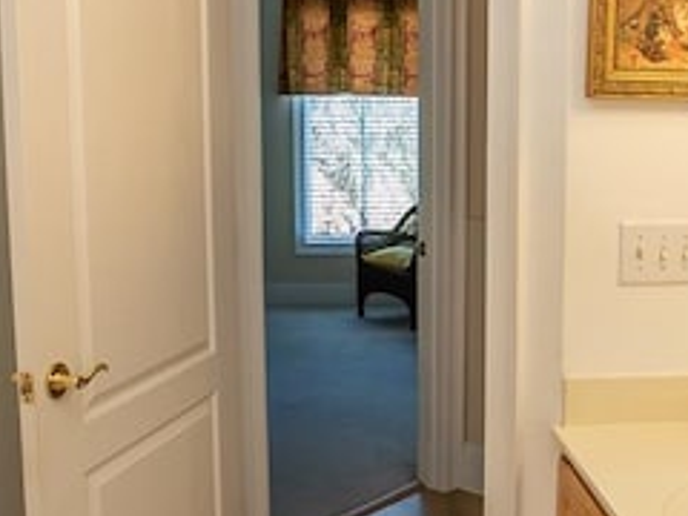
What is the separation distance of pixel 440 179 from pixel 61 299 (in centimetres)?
173

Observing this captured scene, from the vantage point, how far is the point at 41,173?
148 cm

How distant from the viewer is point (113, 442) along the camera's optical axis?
5.66 feet

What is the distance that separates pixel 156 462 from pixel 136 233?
1.73ft

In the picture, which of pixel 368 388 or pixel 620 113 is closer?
pixel 620 113

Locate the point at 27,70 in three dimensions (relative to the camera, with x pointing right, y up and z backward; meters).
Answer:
(-0.54, 0.32, -1.44)

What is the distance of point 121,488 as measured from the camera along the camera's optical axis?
1.77m

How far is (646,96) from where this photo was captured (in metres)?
1.47

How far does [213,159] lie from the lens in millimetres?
2037

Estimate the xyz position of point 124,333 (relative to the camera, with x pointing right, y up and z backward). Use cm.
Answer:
(-44, -15, -173)

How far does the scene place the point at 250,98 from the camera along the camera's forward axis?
2.21 meters

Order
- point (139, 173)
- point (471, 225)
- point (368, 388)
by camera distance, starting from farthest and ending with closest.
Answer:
point (368, 388) > point (471, 225) > point (139, 173)

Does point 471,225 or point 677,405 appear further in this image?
point 471,225

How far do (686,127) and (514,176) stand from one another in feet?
1.10

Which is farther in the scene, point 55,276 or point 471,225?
point 471,225

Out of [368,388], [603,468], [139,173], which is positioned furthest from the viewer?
[368,388]

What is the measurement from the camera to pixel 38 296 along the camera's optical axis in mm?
1498

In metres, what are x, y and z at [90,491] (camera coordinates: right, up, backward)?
(-0.49, -0.46, -1.68)

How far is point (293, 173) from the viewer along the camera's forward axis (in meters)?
6.63

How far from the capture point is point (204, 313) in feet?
6.71

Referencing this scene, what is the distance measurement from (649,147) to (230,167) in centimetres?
108

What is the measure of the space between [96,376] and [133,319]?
0.16m

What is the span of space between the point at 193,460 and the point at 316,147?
473 cm
